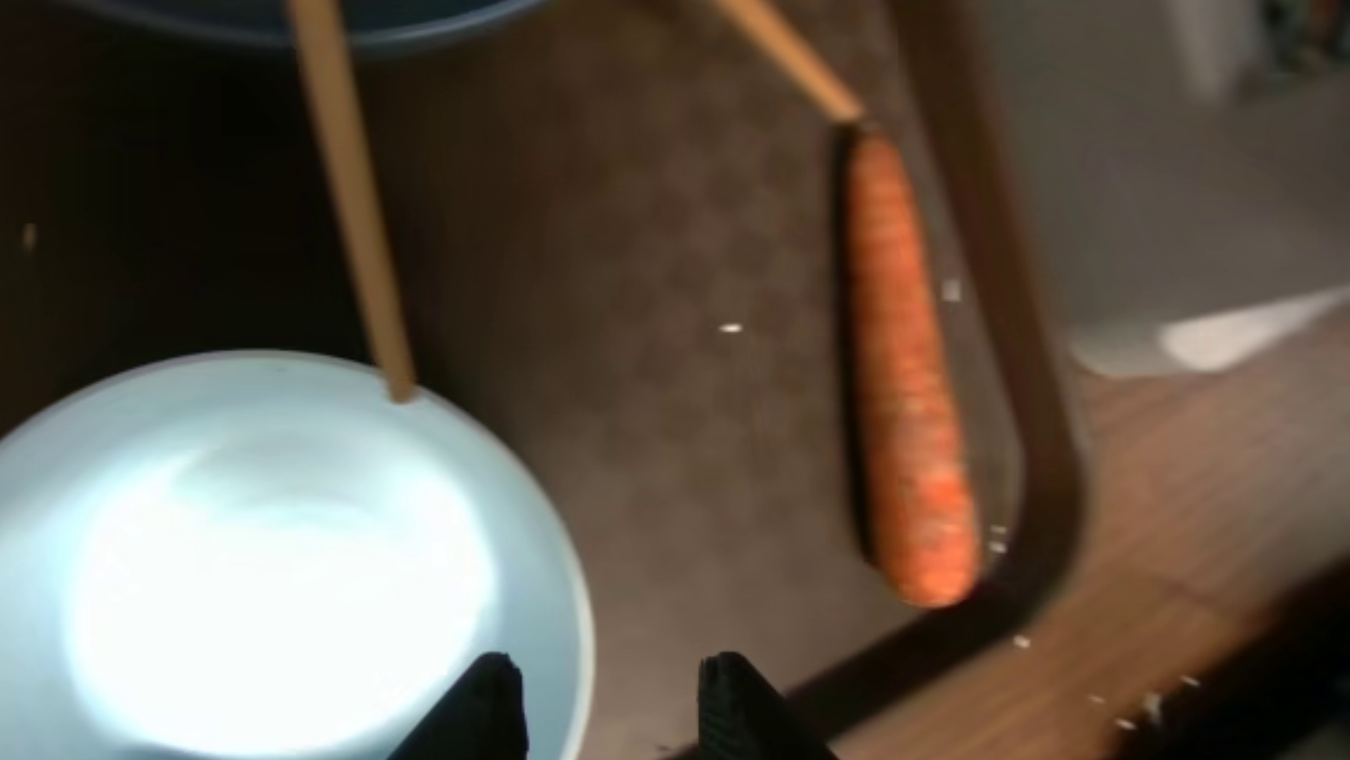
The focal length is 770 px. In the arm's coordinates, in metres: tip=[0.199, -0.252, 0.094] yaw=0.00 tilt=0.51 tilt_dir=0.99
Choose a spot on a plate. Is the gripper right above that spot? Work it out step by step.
Plate: pixel (217, 570)
Where the gripper would land: (487, 549)
Gap right in the picture ≈ -0.060 m
Gap up in the picture ≈ -0.004 m
Picture right, in the arm's axes = (cos(yaw), sin(yaw)) = (cos(0.00), sin(0.00)) = (1.000, 0.000)
Picture up, in the arm's axes = (-sin(yaw), cos(yaw)) = (0.000, 1.000)
Move = gap right · picture right + gap up · picture up = -0.060 · (1.000, 0.000) + (-0.004) · (0.000, 1.000) = (-0.060, -0.004) m
Goal = tip + move = (0.199, -0.252) + (-0.060, -0.004) = (0.139, -0.256) m
Length of the move = √((-0.060)² + (-0.004)²) = 0.060 m
Lined up (within 0.02 m)? 0.060 ≥ 0.02, so no
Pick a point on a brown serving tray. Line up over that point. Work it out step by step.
Brown serving tray: pixel (92, 234)
Where the gripper would land: (487, 549)
Gap right in the picture ≈ -0.085 m
Gap up in the picture ≈ 0.071 m
Picture right, in the arm's axes = (cos(yaw), sin(yaw)) = (cos(0.00), sin(0.00)) = (1.000, 0.000)
Picture up, in the arm's axes = (-sin(yaw), cos(yaw)) = (0.000, 1.000)
Move = gap right · picture right + gap up · picture up = -0.085 · (1.000, 0.000) + 0.071 · (0.000, 1.000) = (-0.085, 0.071) m
Goal = tip + move = (0.199, -0.252) + (-0.085, 0.071) = (0.114, -0.181) m
Length of the move = √((-0.085)² + 0.071²) = 0.111 m
Lined up already (within 0.02 m)? 0.111 ≥ 0.02, so no
